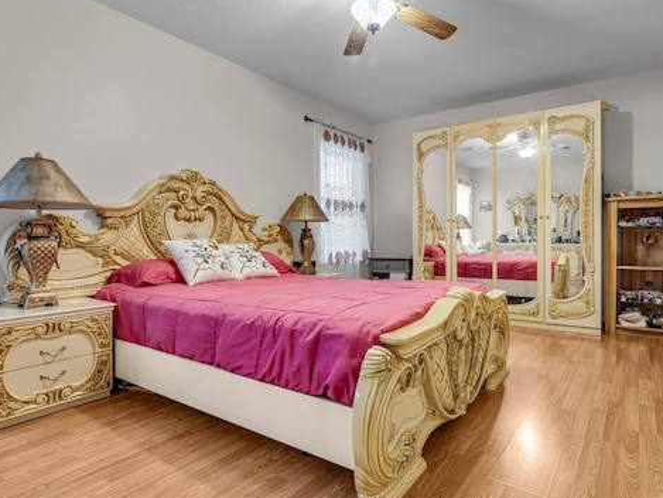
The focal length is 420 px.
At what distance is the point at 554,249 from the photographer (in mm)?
4091

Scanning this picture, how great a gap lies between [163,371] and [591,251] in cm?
380

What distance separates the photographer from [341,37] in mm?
3282

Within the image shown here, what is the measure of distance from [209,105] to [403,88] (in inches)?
79.1

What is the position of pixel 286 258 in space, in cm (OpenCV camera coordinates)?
(-46, 9, 422)

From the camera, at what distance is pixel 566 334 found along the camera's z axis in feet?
12.9

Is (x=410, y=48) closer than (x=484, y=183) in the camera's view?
Yes

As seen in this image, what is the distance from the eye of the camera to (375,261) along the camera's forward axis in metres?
5.27

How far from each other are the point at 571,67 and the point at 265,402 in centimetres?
398

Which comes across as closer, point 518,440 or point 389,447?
point 389,447

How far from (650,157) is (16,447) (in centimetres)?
519

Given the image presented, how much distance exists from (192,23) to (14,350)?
245 cm

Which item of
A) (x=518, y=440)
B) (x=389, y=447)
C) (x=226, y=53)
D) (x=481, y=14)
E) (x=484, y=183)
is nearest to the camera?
(x=389, y=447)

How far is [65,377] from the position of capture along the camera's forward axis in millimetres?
2286

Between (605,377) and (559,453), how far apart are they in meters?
1.24

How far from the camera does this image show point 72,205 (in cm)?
236

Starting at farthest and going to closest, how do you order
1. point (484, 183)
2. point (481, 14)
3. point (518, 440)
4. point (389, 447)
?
1. point (484, 183)
2. point (481, 14)
3. point (518, 440)
4. point (389, 447)

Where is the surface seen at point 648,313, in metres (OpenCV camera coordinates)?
(2.99, 0.61, 3.94)

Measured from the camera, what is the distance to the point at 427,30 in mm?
2567

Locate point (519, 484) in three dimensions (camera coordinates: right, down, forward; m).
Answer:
(0.70, 0.88, 1.57)

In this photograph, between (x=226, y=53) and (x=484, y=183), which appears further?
(x=484, y=183)

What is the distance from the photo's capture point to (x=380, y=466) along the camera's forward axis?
141cm

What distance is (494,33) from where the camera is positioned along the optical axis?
10.5 ft
